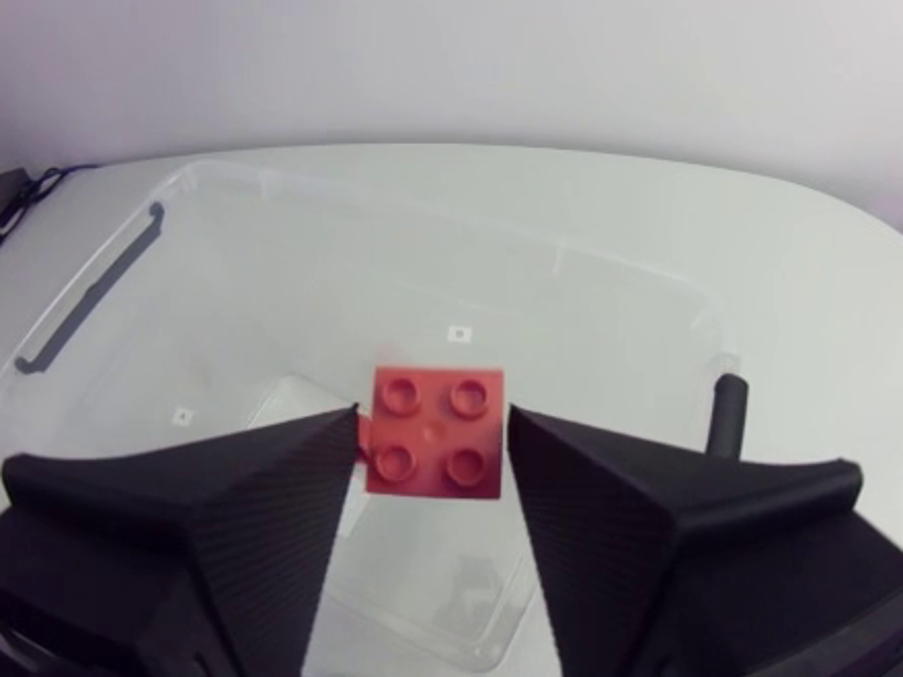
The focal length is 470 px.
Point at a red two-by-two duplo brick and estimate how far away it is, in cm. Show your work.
Position in the image: (438, 405)
Endpoints: (369, 431), (500, 434)
Apparent size = sqrt((500 - 369)**2 + (434 - 431)**2) = 131 px
True size ~ 3.5 cm
Distance from the camera = focal length * true size / apparent size = 470 * 3.5 / 131 = 12.6 cm
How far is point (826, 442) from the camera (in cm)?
25.8
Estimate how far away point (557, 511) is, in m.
0.09
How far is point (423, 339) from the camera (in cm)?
36.0
